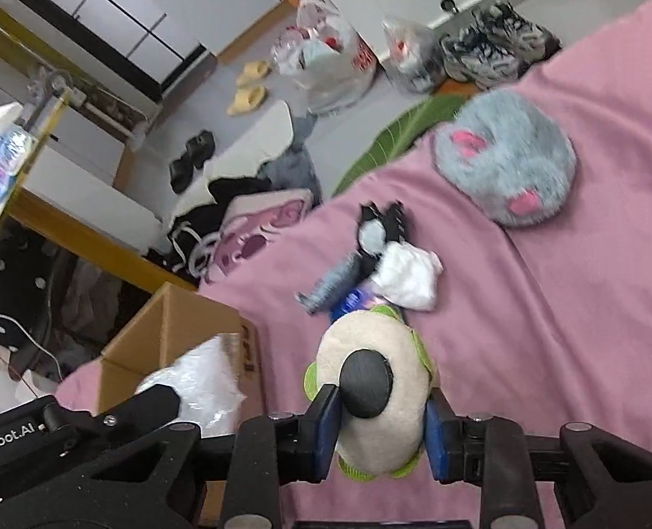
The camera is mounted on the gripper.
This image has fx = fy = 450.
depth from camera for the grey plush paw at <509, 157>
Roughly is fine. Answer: 24 centimeters
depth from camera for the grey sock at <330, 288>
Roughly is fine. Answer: 34 centimeters
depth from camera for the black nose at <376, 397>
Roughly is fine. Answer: 12 centimeters
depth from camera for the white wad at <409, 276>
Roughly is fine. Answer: 30 centimeters
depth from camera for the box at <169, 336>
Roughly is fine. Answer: 33 centimeters
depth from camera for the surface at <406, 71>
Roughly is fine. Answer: 110 centimeters
